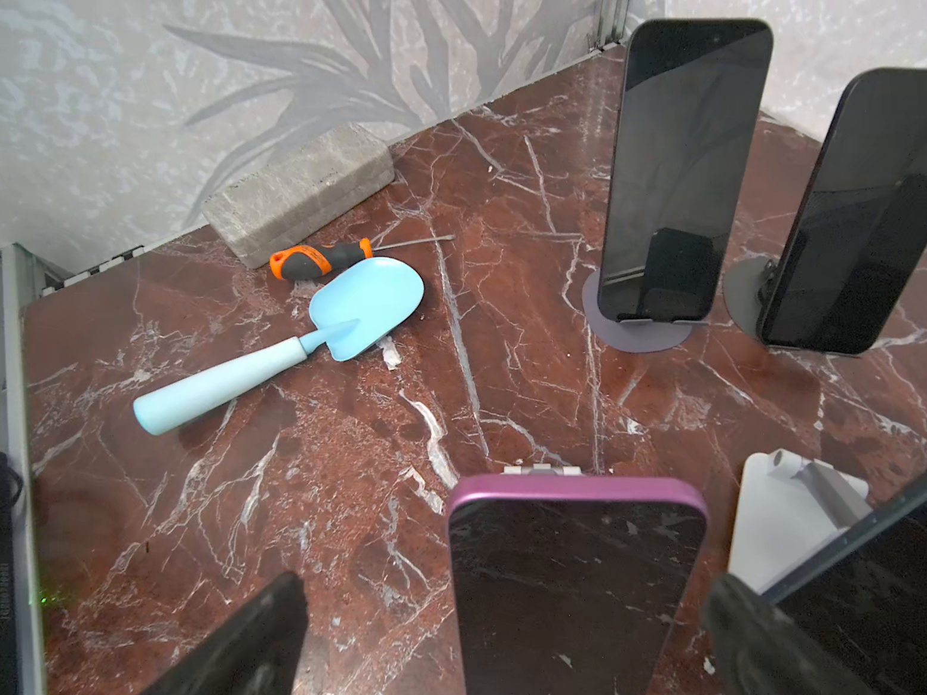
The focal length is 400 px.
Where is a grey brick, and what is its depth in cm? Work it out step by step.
Pixel: (301, 192)
Opposite edges: (223, 240), (380, 139)
Apparent size = sqrt((380 - 223)^2 + (240 - 139)^2) = 187 px
Real size ≈ 16.1 cm
Distance from the camera = focal length * real size / apparent size = 400 * 16.1 / 187 = 34.4 cm
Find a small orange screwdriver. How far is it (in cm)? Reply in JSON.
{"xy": [319, 258], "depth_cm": 32.9}
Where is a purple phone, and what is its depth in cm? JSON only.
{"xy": [576, 589], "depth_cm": 12.0}
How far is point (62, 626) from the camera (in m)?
0.226
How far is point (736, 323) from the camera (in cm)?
30.7
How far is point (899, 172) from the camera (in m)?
0.219
